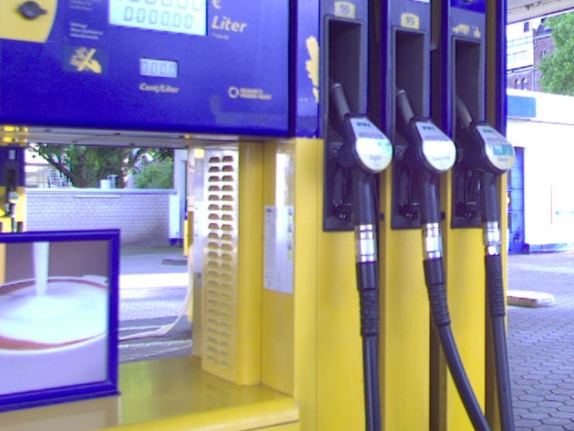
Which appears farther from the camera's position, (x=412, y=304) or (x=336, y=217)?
(x=336, y=217)

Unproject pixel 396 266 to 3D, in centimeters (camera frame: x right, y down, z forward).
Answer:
(144, 65, 1067)

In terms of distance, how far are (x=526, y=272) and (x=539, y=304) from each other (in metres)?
6.08

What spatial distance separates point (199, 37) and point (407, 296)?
924 centimetres

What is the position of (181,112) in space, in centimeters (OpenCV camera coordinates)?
(-16, -16, 136)

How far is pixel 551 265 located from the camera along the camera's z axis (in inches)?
740

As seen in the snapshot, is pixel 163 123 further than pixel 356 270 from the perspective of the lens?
No

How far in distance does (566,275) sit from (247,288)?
9.15m

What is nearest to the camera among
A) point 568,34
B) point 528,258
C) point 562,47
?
point 528,258

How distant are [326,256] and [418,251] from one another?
34.6 feet

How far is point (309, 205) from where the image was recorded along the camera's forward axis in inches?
883

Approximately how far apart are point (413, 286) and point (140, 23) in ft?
30.7

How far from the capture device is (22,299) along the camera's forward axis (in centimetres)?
816

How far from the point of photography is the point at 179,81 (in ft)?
4.32

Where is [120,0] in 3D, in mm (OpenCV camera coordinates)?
(-244, -312, 1294)

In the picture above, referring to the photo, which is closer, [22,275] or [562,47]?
[22,275]

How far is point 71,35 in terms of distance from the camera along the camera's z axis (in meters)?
1.46

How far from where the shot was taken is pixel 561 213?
76.0 ft

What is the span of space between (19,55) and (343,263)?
18453mm

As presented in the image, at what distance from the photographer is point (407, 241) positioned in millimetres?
10581

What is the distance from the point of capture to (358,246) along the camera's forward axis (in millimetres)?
20347

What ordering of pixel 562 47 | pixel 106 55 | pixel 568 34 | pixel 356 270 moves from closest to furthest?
pixel 106 55, pixel 356 270, pixel 568 34, pixel 562 47

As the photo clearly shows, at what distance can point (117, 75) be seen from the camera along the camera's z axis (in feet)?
4.91
